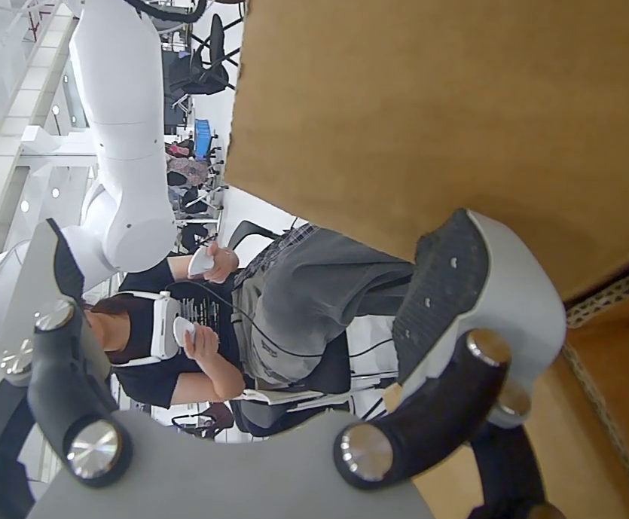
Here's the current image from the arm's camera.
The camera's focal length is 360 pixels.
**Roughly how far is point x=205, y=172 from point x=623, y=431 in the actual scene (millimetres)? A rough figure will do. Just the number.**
4077

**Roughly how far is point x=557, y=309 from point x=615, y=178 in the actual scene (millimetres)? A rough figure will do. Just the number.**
45

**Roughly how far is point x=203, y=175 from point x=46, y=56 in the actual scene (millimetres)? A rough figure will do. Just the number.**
3826

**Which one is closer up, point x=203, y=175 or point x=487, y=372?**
point x=487, y=372

